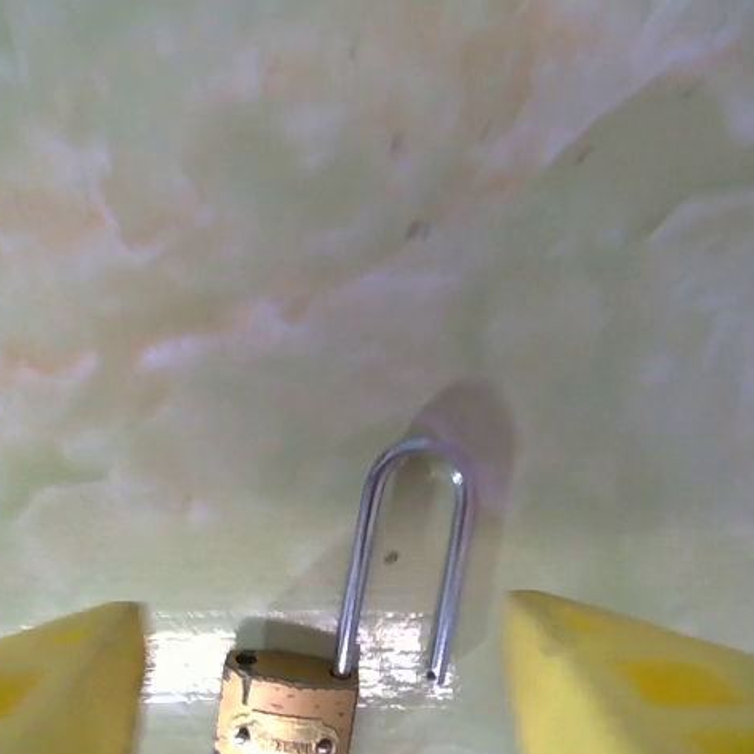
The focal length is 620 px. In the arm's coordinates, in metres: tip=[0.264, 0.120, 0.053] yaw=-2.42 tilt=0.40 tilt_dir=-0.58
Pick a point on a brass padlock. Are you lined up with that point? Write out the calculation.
Brass padlock: at (286, 713)
Going straight down, the gripper lands at: (347, 535)
Offset right in the picture ≈ -0.014 m
Offset up in the picture ≈ -0.036 m
Picture right, in the arm's axes = (cos(yaw), sin(yaw)) = (cos(-2.42), sin(-2.42)) = (-0.751, -0.661)
Picture up, in the arm's axes = (-sin(yaw), cos(yaw)) = (0.661, -0.751)
Move = offset right × picture right + offset up × picture up = -0.014 × (-0.751, -0.661) + (-0.036) × (0.661, -0.751) = (-0.013, 0.036) m
Target = tip + move = (0.264, 0.120) + (-0.013, 0.036) = (0.251, 0.156) m
Distance to move = √((-0.013)² + 0.036²) = 0.038 m
Lined up (within 0.02 m)? 0.038 ≥ 0.02, so no
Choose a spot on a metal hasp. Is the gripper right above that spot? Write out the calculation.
Metal hasp: at (445, 620)
Going straight down, the gripper lands at: (347, 535)
Offset right in the picture ≈ 0.021 m
Offset up in the picture ≈ -0.020 m
Picture right, in the arm's axes = (cos(yaw), sin(yaw)) = (cos(-2.42), sin(-2.42)) = (-0.751, -0.661)
Picture up, in the arm's axes = (-sin(yaw), cos(yaw)) = (0.661, -0.751)
Move = offset right × picture right + offset up × picture up = 0.021 × (-0.751, -0.661) + (-0.020) × (0.661, -0.751) = (-0.029, 0.001) m
Target = tip + move = (0.264, 0.120) + (-0.029, 0.001) = (0.235, 0.121) m
Distance to move = √((-0.029)² + 0.001²) = 0.029 m
Lined up (within 0.02 m)? 0.029 ≥ 0.02, so no
